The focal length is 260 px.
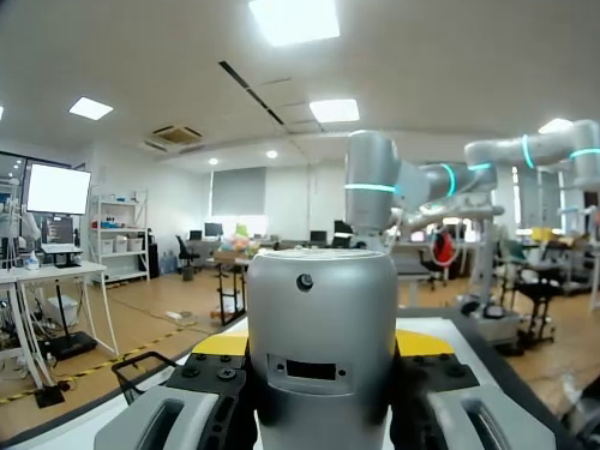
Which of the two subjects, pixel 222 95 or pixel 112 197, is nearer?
pixel 222 95

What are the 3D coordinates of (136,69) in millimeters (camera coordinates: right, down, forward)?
(-1729, -1556, 1824)

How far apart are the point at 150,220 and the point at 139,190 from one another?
67.9cm

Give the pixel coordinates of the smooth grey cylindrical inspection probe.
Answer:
[322,287]

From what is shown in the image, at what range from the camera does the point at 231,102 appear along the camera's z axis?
2918 mm

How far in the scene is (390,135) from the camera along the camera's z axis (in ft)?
12.31

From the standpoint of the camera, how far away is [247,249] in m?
2.40

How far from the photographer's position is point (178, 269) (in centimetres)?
539.2

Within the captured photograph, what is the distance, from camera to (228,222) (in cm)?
565.6

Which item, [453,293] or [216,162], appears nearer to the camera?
[453,293]

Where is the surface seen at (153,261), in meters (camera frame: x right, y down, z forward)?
(-3.021, 0.729, 4.545)

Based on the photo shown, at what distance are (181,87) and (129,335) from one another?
267.6 cm

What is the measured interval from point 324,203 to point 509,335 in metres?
4.21

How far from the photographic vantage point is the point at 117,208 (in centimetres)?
398.0

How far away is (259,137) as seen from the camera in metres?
4.27

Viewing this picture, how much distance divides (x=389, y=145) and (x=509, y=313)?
202.2cm

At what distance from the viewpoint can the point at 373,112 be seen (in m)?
3.18

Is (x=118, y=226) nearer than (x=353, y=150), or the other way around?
(x=353, y=150)
